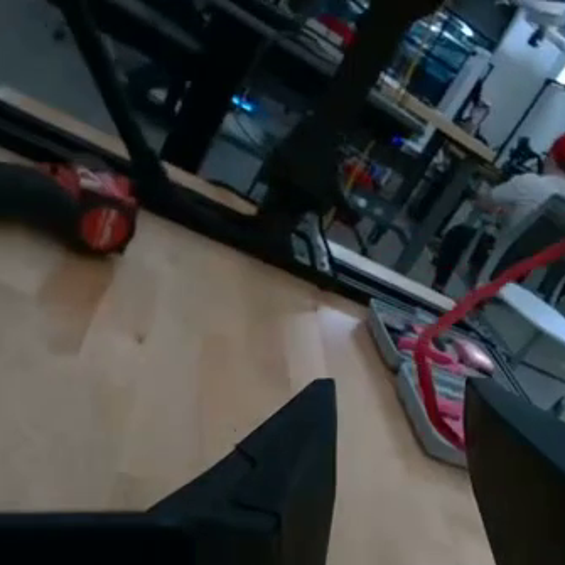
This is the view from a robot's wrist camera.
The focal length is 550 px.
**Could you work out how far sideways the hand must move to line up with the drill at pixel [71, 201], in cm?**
left 24.5 cm

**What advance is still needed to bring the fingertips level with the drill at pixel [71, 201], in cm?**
about 36.5 cm

